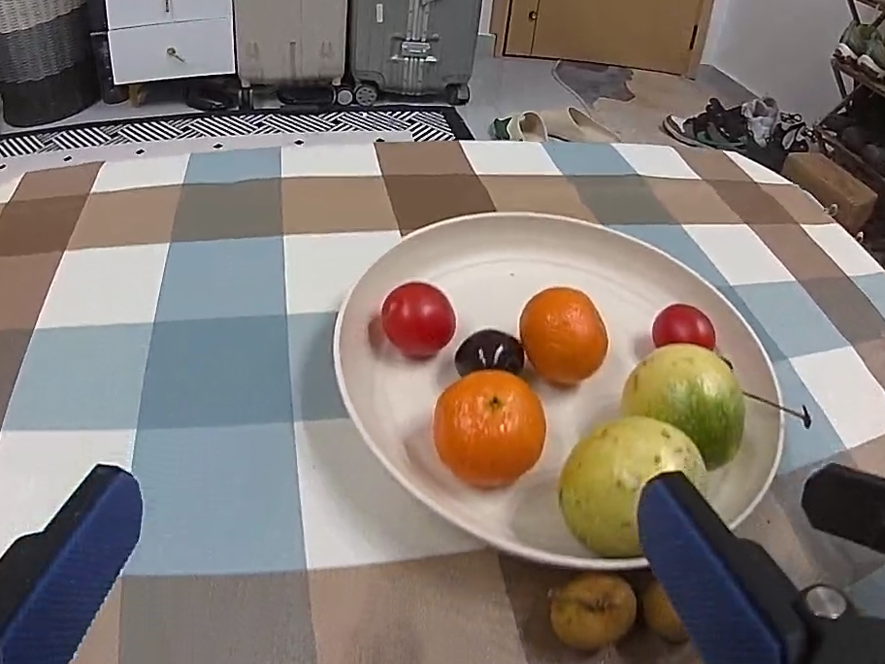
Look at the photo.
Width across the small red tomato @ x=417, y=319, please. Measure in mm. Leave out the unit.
37
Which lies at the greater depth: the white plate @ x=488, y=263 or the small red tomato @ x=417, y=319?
white plate
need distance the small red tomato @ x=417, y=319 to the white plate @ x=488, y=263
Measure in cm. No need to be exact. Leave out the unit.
9
